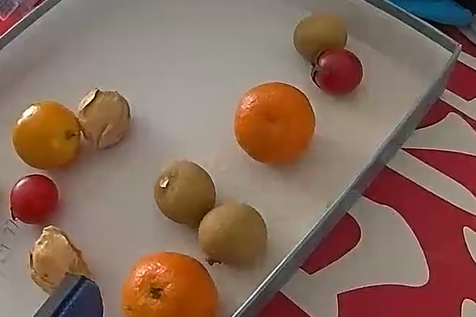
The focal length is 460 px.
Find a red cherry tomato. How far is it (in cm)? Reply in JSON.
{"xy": [34, 194], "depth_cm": 18.8}
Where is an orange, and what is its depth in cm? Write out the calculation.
Pixel: (275, 116)
Opposite edges: (233, 123), (315, 123)
Apparent size = 315 - 233 = 82 px
Actual size: about 3.5 cm
Depth = focal length * actual size / apparent size = 460 * 3.5 / 82 = 19.6 cm
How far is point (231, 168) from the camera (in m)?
0.212
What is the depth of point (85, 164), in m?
0.216
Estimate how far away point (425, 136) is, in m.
0.220
